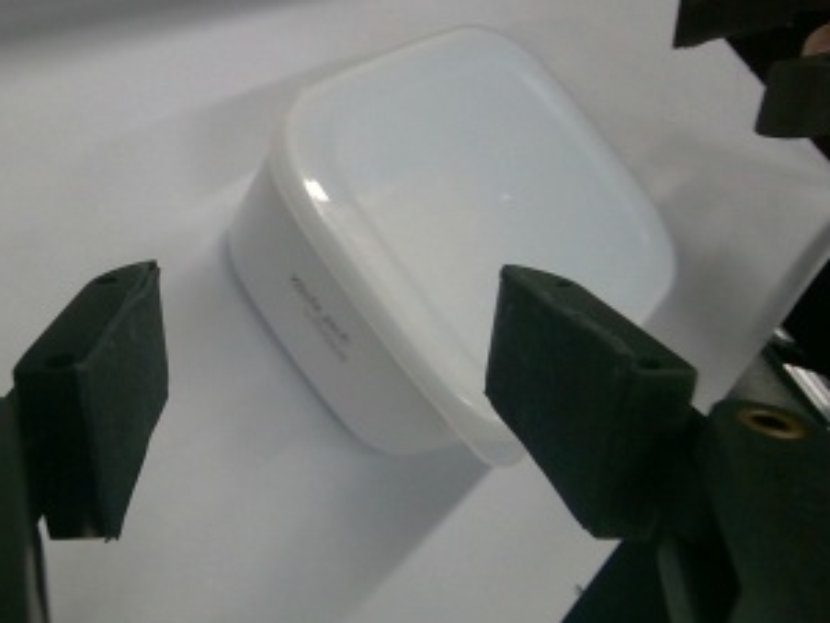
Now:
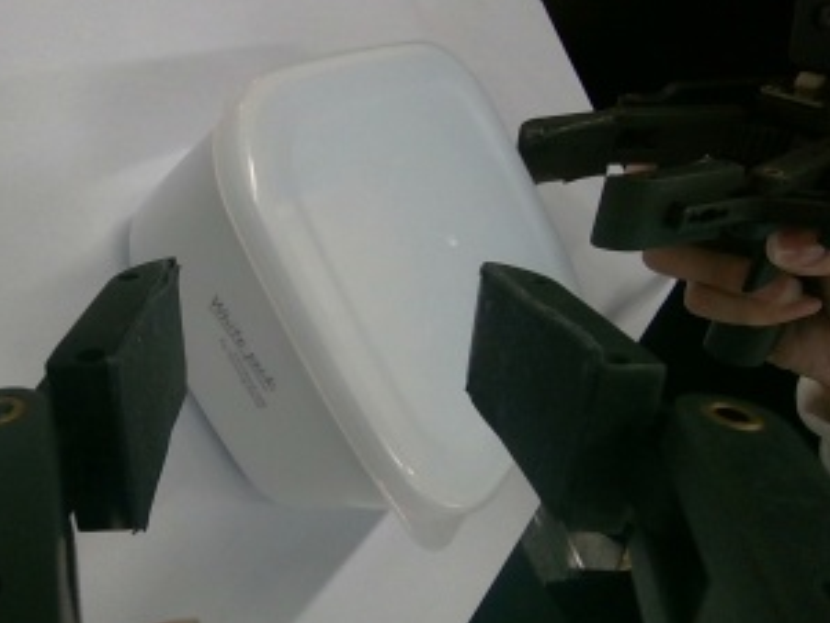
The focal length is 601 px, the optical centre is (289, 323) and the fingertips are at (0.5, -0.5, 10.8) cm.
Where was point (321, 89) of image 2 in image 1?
[364, 91]
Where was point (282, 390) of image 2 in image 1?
[357, 345]
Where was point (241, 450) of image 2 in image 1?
[337, 403]
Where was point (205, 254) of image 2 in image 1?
[281, 242]
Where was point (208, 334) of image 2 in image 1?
[291, 304]
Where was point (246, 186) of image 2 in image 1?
[301, 184]
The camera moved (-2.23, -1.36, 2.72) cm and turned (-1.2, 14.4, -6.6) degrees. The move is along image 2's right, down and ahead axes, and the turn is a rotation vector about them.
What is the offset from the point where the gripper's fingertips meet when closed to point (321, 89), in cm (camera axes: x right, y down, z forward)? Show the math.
In image 1: (364, 91)
Lens distortion: small
With the camera's turn undone = (364, 91) rotated by (1.2, -14.4, 6.6) degrees = (240, 79)
Disparity in x = 240 - 321 = -81 px
Pixels from centre = 240 - 289 = -49 px
Depth = (focal length * move right - pixels from centre * move ahead) / disparity = (601 * (-2.23) - (-49) * 2.72) / (-81) = (-1340.23 - (-133.28)) / (-81) = -1206.95 / (-81) = 14.9 cm
Right of the camera = (x - centre x) * depth / focal length = (321 - 289) * 14.9 / 601 = 0.8 cm
Down from the camera = (y - centre y) * depth / focal length = (89 - 323) * 14.9 / 601 = -5.8 cm
Offset = (right, down, depth) - fingertips = (0.8, -5.8, 14.9) - (0.5, -0.5, 10.8) = (0.3, -5.3, 4.1) cm
Would the fingertips close on that exact spot? no
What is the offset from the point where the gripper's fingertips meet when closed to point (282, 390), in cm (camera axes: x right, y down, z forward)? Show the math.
In image 1: (357, 345)
Lens distortion: small
With the camera's turn undone = (357, 345) rotated by (1.2, -14.4, 6.6) degrees = (203, 331)
Disparity in x = 203 - 282 = -79 px
Pixels from centre = 203 - 289 = -86 px
Depth = (focal length * move right - pixels from centre * move ahead) / disparity = (601 * (-2.23) - (-86) * 2.72) / (-79) = (-1340.23 - (-233.92)) / (-79) = -1106.31 / (-79) = 14.0 cm
Right of the camera = (x - centre x) * depth / focal length = (282 - 289) * 14.0 / 601 = -0.2 cm
Down from the camera = (y - centre y) * depth / focal length = (390 - 323) * 14.0 / 601 = 1.6 cm
Offset = (right, down, depth) - fingertips = (-0.2, 1.6, 14.0) - (0.5, -0.5, 10.8) = (-0.7, 2.1, 3.2) cm
Would the fingertips close on that exact spot? no
